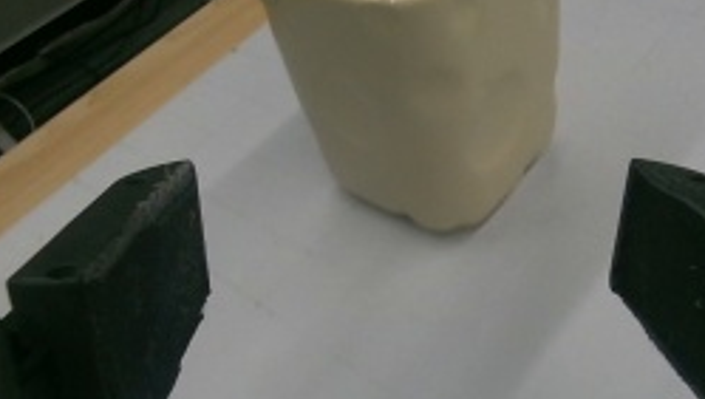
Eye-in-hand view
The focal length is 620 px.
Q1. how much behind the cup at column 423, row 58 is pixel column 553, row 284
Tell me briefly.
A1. Just about 37 millimeters.

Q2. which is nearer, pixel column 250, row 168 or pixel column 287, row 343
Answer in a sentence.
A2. Pixel column 287, row 343 is nearer the lens.

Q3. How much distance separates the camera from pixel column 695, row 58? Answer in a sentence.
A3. It's roughly 281 millimeters from the lens.

